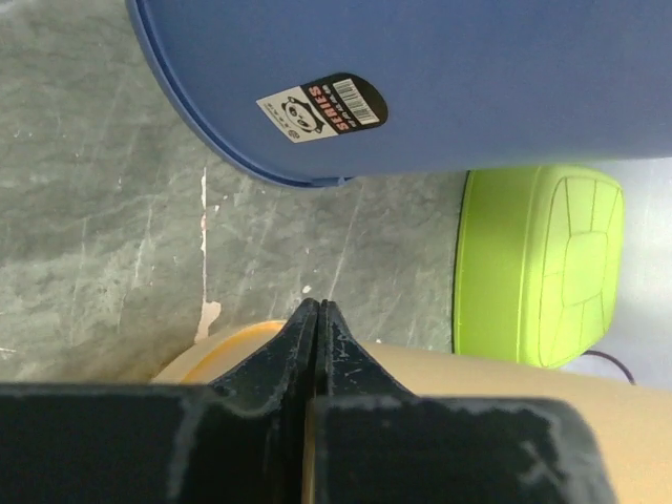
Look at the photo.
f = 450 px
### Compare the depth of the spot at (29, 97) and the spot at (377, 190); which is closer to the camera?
the spot at (29, 97)

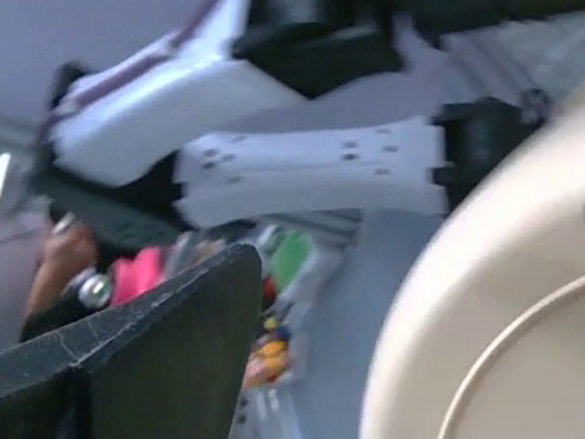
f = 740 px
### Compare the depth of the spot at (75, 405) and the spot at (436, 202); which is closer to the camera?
the spot at (75, 405)

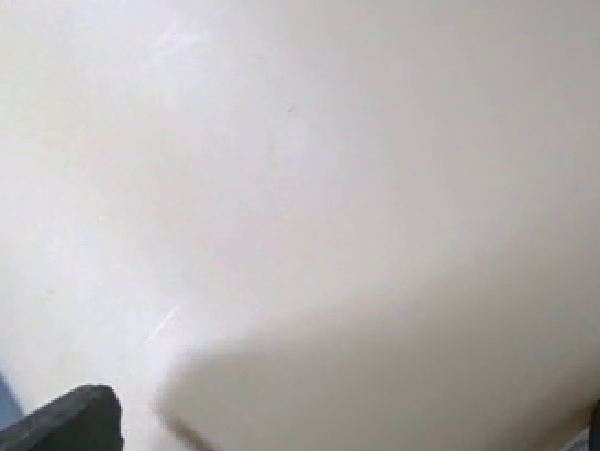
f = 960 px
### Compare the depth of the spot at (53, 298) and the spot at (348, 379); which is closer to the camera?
the spot at (348, 379)

